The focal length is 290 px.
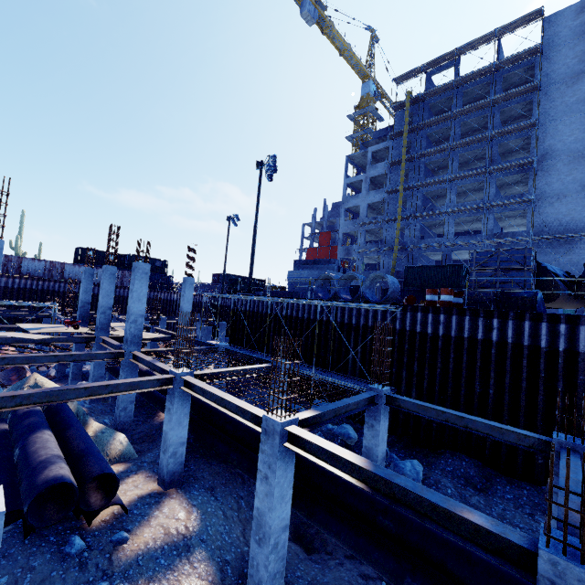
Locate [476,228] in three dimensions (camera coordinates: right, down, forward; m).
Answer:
(24.93, -8.72, 39.59)

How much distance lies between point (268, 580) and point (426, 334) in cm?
1085

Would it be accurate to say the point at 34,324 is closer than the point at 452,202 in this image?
Yes

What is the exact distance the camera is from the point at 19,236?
41.9 m

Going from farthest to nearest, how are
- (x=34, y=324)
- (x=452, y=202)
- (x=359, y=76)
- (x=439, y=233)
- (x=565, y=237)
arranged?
(x=359, y=76) > (x=439, y=233) > (x=452, y=202) > (x=565, y=237) > (x=34, y=324)

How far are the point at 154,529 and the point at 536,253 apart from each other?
1715 cm

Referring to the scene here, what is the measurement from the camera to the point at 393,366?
14484mm

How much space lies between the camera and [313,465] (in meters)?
8.91

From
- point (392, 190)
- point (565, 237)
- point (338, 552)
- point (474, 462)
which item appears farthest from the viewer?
point (392, 190)

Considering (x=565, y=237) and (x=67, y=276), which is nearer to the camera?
(x=565, y=237)

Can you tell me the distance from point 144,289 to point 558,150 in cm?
3970

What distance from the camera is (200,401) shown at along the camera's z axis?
1350cm

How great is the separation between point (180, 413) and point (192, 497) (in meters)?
2.66

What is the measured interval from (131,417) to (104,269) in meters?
8.67

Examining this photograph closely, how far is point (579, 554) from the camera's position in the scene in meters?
3.44

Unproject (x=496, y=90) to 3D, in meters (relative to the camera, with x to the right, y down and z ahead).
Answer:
(23.46, -23.15, 33.59)

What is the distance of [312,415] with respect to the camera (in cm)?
753

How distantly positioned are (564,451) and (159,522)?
1052cm

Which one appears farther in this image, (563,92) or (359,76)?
(359,76)

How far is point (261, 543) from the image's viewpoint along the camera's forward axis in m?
6.54

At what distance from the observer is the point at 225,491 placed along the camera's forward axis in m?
10.5

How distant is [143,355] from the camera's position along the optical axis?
1296 centimetres

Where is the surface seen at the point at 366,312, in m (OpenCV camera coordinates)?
(4.05, 1.07, 15.89)
